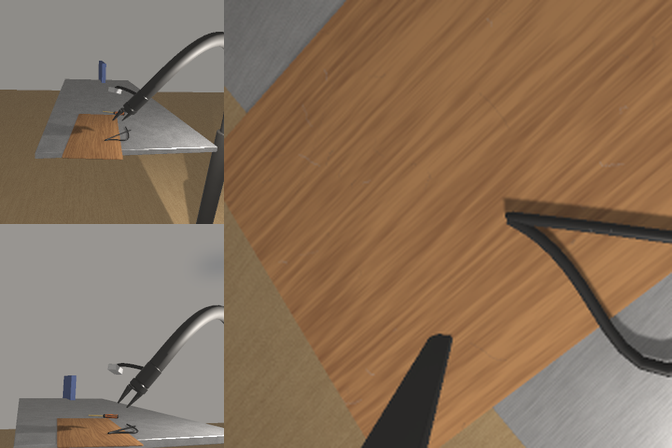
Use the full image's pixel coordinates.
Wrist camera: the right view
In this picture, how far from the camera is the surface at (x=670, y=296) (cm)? 18.8 cm
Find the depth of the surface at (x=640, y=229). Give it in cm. 18.5 cm
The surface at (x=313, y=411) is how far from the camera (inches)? 58.1 in
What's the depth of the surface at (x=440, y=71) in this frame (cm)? 23.9 cm
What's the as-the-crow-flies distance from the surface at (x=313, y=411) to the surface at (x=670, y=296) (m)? 1.441 m
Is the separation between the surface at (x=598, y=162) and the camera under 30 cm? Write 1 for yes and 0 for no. 1
